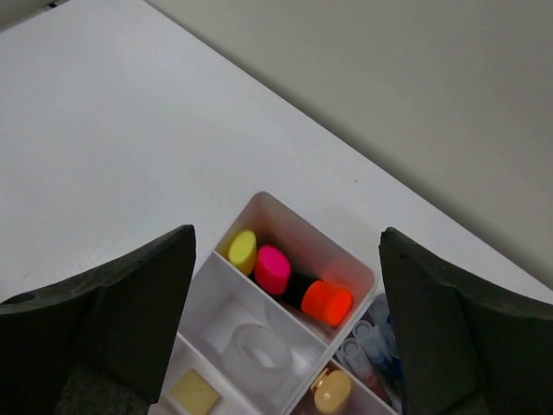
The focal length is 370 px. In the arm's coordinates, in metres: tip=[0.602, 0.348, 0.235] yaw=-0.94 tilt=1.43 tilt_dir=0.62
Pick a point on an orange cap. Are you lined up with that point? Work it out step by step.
Orange cap: pixel (326, 302)
Where the gripper would land, going straight down: (278, 296)
Offset right in the image ≈ 0.034 m
Offset up in the image ≈ 0.005 m
Image right, in the arm's axes = (cos(yaw), sin(yaw)) = (cos(-0.94), sin(-0.94)) = (0.590, -0.808)
Image up, in the arm's axes = (-sin(yaw), cos(yaw)) = (0.808, 0.590)
Move = offset right * image right + offset up * image up = 0.034 * (0.590, -0.808) + 0.005 * (0.808, 0.590) = (0.024, -0.025) m
Goal = tip + move = (0.602, 0.348) + (0.024, -0.025) = (0.626, 0.323) m
Distance to move = sqrt(0.024^2 + (-0.025)^2) = 0.035 m
Lined up (within 0.02 m)? 0.035 >= 0.02, so no
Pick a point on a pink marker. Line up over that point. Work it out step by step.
Pink marker: pixel (272, 267)
Where the gripper would land, going straight down: (278, 296)
Offset right in the image ≈ -0.005 m
Offset up in the image ≈ 0.021 m
Image right, in the arm's axes = (cos(yaw), sin(yaw)) = (cos(-0.94), sin(-0.94)) = (0.590, -0.808)
Image up, in the arm's axes = (-sin(yaw), cos(yaw)) = (0.808, 0.590)
Move = offset right * image right + offset up * image up = -0.005 * (0.590, -0.808) + 0.021 * (0.808, 0.590) = (0.014, 0.016) m
Goal = tip + move = (0.602, 0.348) + (0.014, 0.016) = (0.616, 0.364) m
Distance to move = sqrt(0.014^2 + 0.016^2) = 0.021 m
Already lined up (within 0.02 m)? 0.021 >= 0.02, so no
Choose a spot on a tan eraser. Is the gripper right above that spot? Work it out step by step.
Tan eraser: pixel (195, 395)
Where the gripper would land, going straight down: (278, 296)
Offset right in the image ≈ -0.059 m
Offset up in the image ≈ -0.050 m
Image right, in the arm's axes = (cos(yaw), sin(yaw)) = (cos(-0.94), sin(-0.94)) = (0.590, -0.808)
Image up, in the arm's axes = (-sin(yaw), cos(yaw)) = (0.808, 0.590)
Move = offset right * image right + offset up * image up = -0.059 * (0.590, -0.808) + (-0.050) * (0.808, 0.590) = (-0.075, 0.018) m
Goal = tip + move = (0.602, 0.348) + (-0.075, 0.018) = (0.527, 0.366) m
Distance to move = sqrt((-0.075)^2 + 0.018^2) = 0.077 m
Lined up (within 0.02 m)? 0.077 >= 0.02, so no
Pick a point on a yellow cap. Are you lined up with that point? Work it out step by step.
Yellow cap: pixel (243, 247)
Where the gripper would land, going straight down: (278, 296)
Offset right in the image ≈ -0.024 m
Offset up in the image ≈ 0.033 m
Image right, in the arm's axes = (cos(yaw), sin(yaw)) = (cos(-0.94), sin(-0.94)) = (0.590, -0.808)
Image up, in the arm's axes = (-sin(yaw), cos(yaw)) = (0.808, 0.590)
Move = offset right * image right + offset up * image up = -0.024 * (0.590, -0.808) + 0.033 * (0.808, 0.590) = (0.013, 0.039) m
Goal = tip + move = (0.602, 0.348) + (0.013, 0.039) = (0.615, 0.387) m
Distance to move = sqrt(0.013^2 + 0.039^2) = 0.041 m
Lined up (within 0.02 m)? 0.041 >= 0.02, so no
